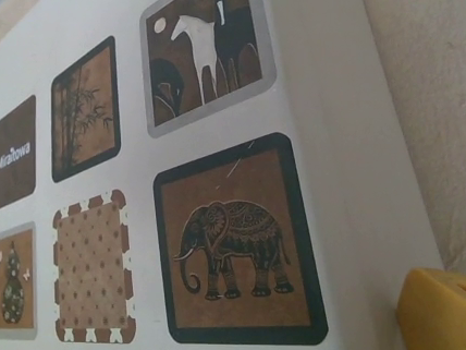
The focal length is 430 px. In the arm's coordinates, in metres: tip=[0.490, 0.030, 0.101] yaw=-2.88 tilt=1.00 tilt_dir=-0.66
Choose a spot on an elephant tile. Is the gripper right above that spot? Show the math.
Elephant tile: pixel (236, 244)
Going straight down, the gripper lands at: (188, 287)
Gap right in the image ≈ 0.015 m
Gap up in the image ≈ 0.008 m
Image right, in the arm's axes = (cos(yaw), sin(yaw)) = (cos(-2.88), sin(-2.88)) = (-0.966, -0.259)
Image up, in the arm's axes = (-sin(yaw), cos(yaw)) = (0.259, -0.966)
Move = gap right × image right + gap up × image up = 0.015 × (-0.966, -0.259) + 0.008 × (0.259, -0.966) = (-0.012, -0.012) m
Target = tip + move = (0.490, 0.030) + (-0.012, -0.012) = (0.478, 0.018) m
Length of the move = √((-0.012)² + (-0.012)²) = 0.017 m
Lined up (within 0.02 m)? 0.017 < 0.02, so yes
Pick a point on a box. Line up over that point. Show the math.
Box: pixel (313, 15)
Going straight down, the gripper lands at: (188, 287)
Gap right in the image ≈ 0.025 m
Gap up in the image ≈ 0.066 m
Image right, in the arm's axes = (cos(yaw), sin(yaw)) = (cos(-2.88), sin(-2.88)) = (-0.966, -0.259)
Image up, in the arm's axes = (-sin(yaw), cos(yaw)) = (0.259, -0.966)
Move = gap right × image right + gap up × image up = 0.025 × (-0.966, -0.259) + 0.066 × (0.259, -0.966) = (-0.007, -0.070) m
Target = tip + move = (0.490, 0.030) + (-0.007, -0.070) = (0.483, -0.040) m
Length of the move = √((-0.007)² + (-0.070)²) = 0.070 m
Lined up to begin with (within 0.02 m)? 0.070 ≥ 0.02, so no
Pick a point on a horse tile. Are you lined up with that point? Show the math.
Horse tile: pixel (209, 43)
Going straight down, the gripper lands at: (188, 287)
Gap right in the image ≈ 0.010 m
Gap up in the image ≈ 0.055 m
Image right, in the arm's axes = (cos(yaw), sin(yaw)) = (cos(-2.88), sin(-2.88)) = (-0.966, -0.259)
Image up, in the arm's axes = (-sin(yaw), cos(yaw)) = (0.259, -0.966)
Move = gap right × image right + gap up × image up = 0.010 × (-0.966, -0.259) + 0.055 × (0.259, -0.966) = (0.005, -0.056) m
Target = tip + move = (0.490, 0.030) + (0.005, -0.056) = (0.495, -0.026) m
Length of the move = √(0.005² + (-0.056)²) = 0.056 m
Lined up (within 0.02 m)? 0.056 ≥ 0.02, so no
